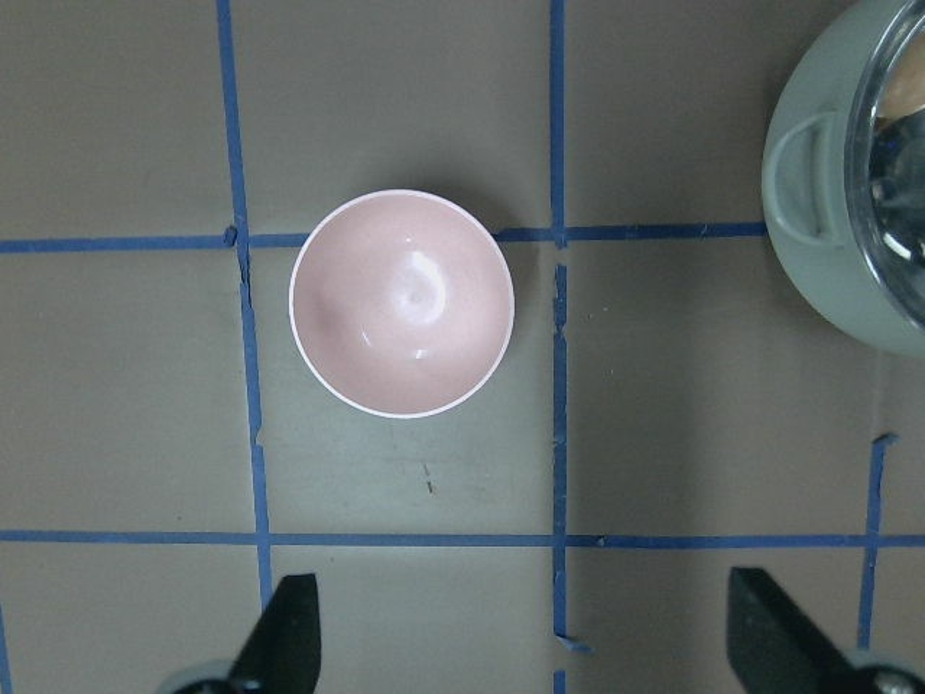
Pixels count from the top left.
the pink bowl @ (x=402, y=289) sideways distance from gripper: 63 millimetres to the left.
lateral and vertical end effector move to the tan oval egg @ (x=904, y=94): 249 millimetres to the right, 182 millimetres up.
vertical error from the tool axis to the pink bowl @ (x=402, y=289), wrist view: 63 millimetres up.
forward reach from the gripper tips to the pink bowl @ (x=402, y=289): 347 millimetres.
